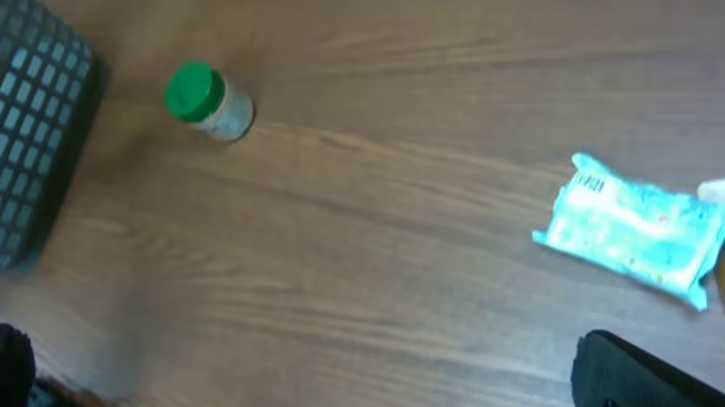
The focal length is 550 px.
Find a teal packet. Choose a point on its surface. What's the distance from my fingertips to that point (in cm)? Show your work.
Where the fingertips would meet: pixel (311, 355), depth ≈ 9.5 cm
Teal packet: pixel (643, 230), depth ≈ 39.3 cm
Ahead = object depth - fingertip depth = 39.3 - 9.5 = 29.8 cm
Right of the fingertips ≈ 23.8 cm
Down from the fingertips ≈ 2.0 cm
Total distance = √(ahead² + right² + down²) = √(29.8² + 23.8² + 2.0²) = 38.2 cm
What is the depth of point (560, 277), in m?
0.43
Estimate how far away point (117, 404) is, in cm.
59.4
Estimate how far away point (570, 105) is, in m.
0.48
